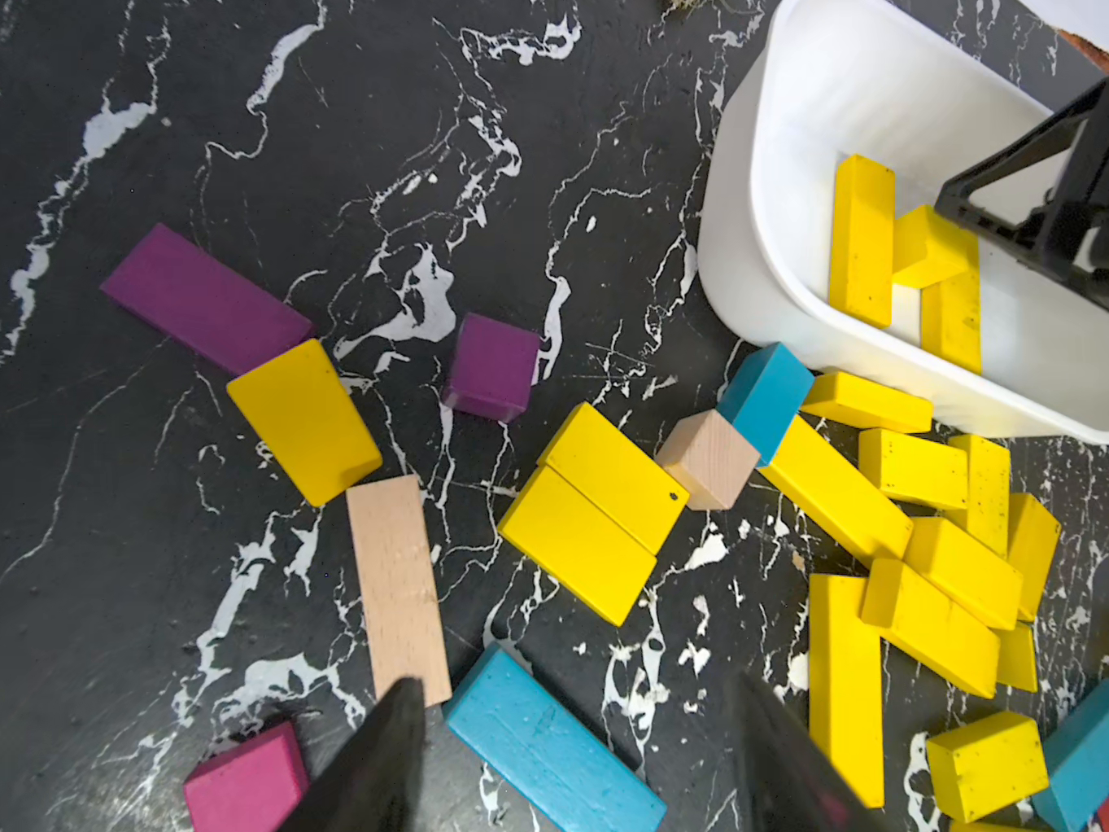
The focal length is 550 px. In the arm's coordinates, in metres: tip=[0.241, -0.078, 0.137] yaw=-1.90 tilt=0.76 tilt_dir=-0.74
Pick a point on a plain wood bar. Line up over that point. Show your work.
Plain wood bar: pixel (395, 589)
Spot straight below the gripper: (463, 608)
Offset right in the image: about -0.026 m
Offset up in the image: about 0.008 m
Image right, in the arm's axes = (cos(yaw), sin(yaw)) = (cos(-1.90), sin(-1.90)) = (-0.323, -0.946)
Image up, in the arm's axes = (-sin(yaw), cos(yaw)) = (0.946, -0.323)
Move = offset right * image right + offset up * image up = -0.026 * (-0.323, -0.946) + 0.008 * (0.946, -0.323) = (0.016, 0.022) m
Target = tip + move = (0.241, -0.078) + (0.016, 0.022) = (0.257, -0.056) m
Distance to move = sqrt(0.016^2 + 0.022^2) = 0.027 m
Lined up to begin with (within 0.02 m)? 0.027 >= 0.02, so no
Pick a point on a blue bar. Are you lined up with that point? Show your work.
Blue bar: pixel (554, 761)
Spot straight below the gripper: (463, 608)
Offset right in the image: about 0.033 m
Offset up in the image: about -0.049 m
Image right, in the arm's axes = (cos(yaw), sin(yaw)) = (cos(-1.90), sin(-1.90)) = (-0.323, -0.946)
Image up, in the arm's axes = (-sin(yaw), cos(yaw)) = (0.946, -0.323)
Move = offset right * image right + offset up * image up = 0.033 * (-0.323, -0.946) + (-0.049) * (0.946, -0.323) = (-0.057, -0.015) m
Target = tip + move = (0.241, -0.078) + (-0.057, -0.015) = (0.184, -0.093) m
Distance to move = sqrt((-0.057)^2 + (-0.015)^2) = 0.059 m
Lined up (within 0.02 m)? 0.059 >= 0.02, so no
